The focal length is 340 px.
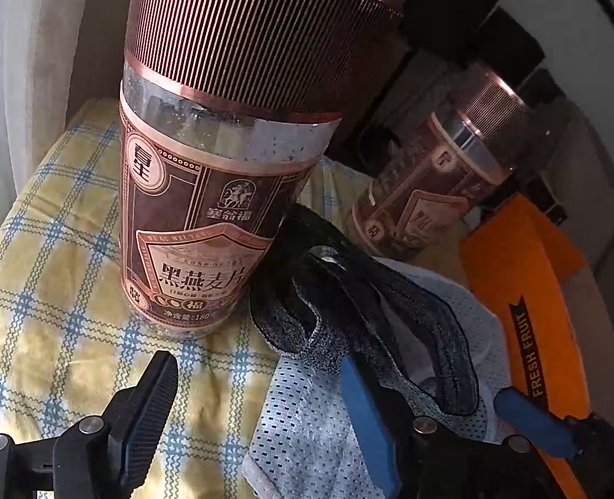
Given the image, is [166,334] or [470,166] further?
[470,166]

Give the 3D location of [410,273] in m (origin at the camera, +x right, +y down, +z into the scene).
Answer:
(0.073, 0.016, 0.233)

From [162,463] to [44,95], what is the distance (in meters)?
0.23

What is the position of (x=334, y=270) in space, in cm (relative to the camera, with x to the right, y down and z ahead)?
(1.3, 1.0, 16.3)

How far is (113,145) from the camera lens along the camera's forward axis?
202 mm

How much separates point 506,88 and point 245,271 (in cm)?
16.3

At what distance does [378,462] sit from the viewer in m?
0.07

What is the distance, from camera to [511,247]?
278 millimetres

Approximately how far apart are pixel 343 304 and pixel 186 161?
97 mm

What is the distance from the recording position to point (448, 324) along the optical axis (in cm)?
14.6

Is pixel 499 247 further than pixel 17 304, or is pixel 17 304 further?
pixel 499 247

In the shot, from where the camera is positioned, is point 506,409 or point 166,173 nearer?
point 166,173

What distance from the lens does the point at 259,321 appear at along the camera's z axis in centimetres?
14.8

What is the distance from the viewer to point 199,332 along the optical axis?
0.15 metres

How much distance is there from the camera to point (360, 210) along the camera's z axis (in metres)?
0.25

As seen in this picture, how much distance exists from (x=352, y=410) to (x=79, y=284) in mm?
140

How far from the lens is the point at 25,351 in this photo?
111 mm
